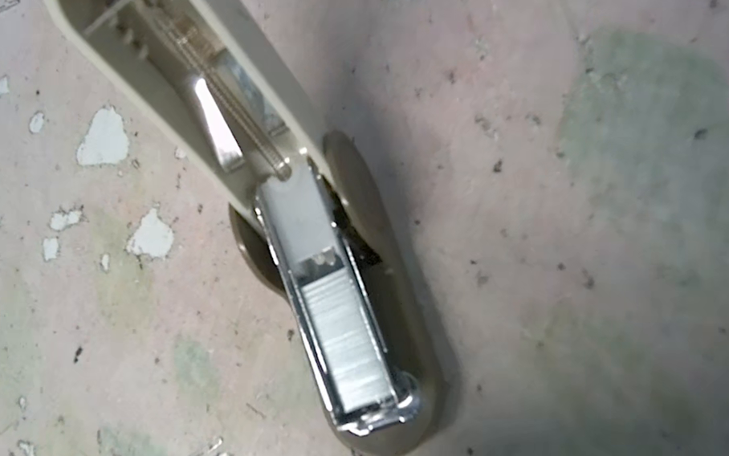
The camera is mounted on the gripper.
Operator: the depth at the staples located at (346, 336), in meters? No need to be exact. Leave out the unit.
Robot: 0.11
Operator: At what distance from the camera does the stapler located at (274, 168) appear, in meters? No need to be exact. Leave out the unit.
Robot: 0.12
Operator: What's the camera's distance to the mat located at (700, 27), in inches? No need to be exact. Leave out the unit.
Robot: 5
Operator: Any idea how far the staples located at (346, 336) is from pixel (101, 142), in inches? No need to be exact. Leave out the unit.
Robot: 4
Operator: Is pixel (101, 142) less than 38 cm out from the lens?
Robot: Yes
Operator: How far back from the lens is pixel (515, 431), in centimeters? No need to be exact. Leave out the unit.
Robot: 12
